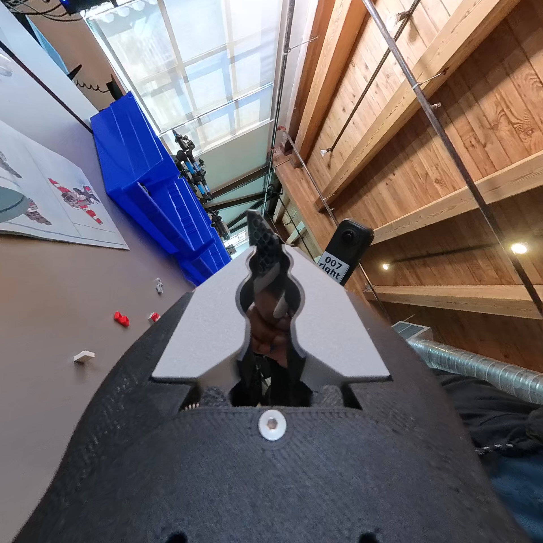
how far between the spot at <411, 50> and the spot at <197, 252>
A) 42 ft
B) 11 ft
C) 21 ft
=> B
how far between the table near <58, 293> and the spot at <408, 35>
A) 6 ft
B) 11 ft
C) 3 ft
=> B
how far between the spot at <355, 201> and the spot at <513, 166>
A) 15 ft
B) 9 ft
C) 5 ft
=> B
how far between the spot at <403, 241> and the spot at <183, 410>
A) 28 ft
B) 14 ft
=> B
What's the camera's distance to the spot at <411, 50>?
A) 11 ft
B) 3 ft
C) 5 ft
D) 8 ft
=> D
